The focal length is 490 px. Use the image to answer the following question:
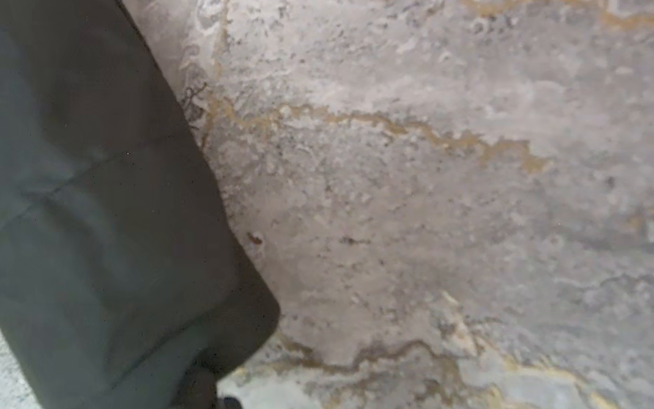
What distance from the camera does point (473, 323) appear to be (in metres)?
0.123

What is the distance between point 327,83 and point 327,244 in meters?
0.037

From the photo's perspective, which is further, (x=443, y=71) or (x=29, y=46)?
(x=443, y=71)

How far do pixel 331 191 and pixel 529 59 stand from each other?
2.00 inches

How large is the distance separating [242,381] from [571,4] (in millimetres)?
111

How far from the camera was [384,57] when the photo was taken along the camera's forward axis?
12.0 centimetres

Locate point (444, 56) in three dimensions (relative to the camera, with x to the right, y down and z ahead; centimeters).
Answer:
(2.6, -3.2, 11.9)

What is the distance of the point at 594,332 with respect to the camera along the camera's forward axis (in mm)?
121

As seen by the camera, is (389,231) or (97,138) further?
(389,231)

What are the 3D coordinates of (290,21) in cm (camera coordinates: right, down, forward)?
(-1.0, -4.3, 12.1)

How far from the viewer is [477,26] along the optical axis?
0.118m

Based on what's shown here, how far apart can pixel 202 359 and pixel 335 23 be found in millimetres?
79

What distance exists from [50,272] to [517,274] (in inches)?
3.97

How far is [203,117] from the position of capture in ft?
0.412

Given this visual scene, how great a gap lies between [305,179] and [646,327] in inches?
2.93

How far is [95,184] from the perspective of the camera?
94 mm

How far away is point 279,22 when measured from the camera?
122mm

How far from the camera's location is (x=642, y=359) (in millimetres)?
121

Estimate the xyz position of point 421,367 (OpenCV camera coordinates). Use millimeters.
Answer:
(20, 34, 125)

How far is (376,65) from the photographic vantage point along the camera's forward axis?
0.395ft

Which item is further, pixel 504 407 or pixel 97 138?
pixel 504 407
